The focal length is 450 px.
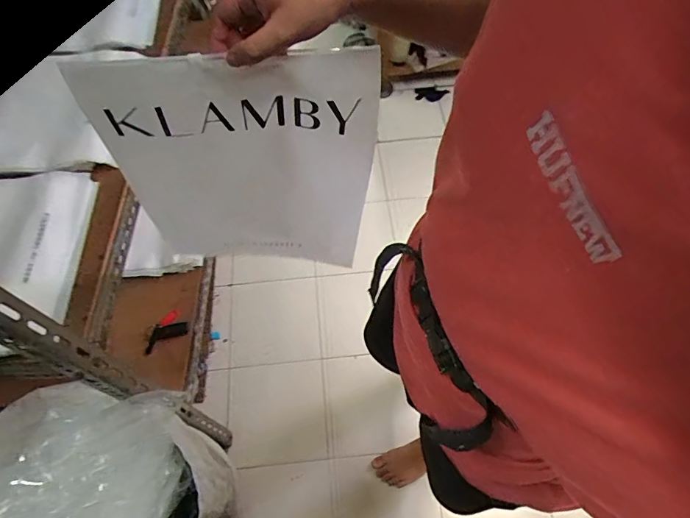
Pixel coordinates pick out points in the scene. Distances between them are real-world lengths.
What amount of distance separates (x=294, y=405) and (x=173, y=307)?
514 millimetres

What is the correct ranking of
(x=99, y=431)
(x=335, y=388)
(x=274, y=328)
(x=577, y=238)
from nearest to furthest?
1. (x=577, y=238)
2. (x=99, y=431)
3. (x=335, y=388)
4. (x=274, y=328)

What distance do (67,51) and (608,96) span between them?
4.566 feet

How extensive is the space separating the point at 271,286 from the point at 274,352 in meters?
0.234

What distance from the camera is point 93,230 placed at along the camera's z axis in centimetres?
71.8

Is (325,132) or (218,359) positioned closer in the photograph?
(325,132)

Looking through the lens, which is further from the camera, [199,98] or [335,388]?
[335,388]

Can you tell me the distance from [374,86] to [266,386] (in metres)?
1.141

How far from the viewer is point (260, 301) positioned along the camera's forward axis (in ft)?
5.236

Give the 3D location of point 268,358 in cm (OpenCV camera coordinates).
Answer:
(-26.4, 34.5, 154.9)

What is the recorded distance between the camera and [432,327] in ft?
1.278

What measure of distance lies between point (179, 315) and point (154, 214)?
557mm

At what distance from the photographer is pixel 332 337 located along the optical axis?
158.8cm

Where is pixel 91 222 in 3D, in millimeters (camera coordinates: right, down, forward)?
(-406, -58, 717)

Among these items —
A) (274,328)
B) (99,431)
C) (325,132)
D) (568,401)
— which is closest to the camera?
(568,401)

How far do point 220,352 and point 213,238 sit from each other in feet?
3.145

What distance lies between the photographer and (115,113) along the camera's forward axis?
466 millimetres

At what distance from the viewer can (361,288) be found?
1593mm

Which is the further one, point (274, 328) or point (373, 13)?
point (274, 328)

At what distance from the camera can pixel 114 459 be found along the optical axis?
66.7 centimetres

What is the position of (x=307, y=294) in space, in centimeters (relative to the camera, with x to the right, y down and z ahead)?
(-13.3, 12.8, 160.1)

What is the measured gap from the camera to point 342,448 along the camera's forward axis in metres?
1.342

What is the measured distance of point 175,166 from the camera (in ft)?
1.783
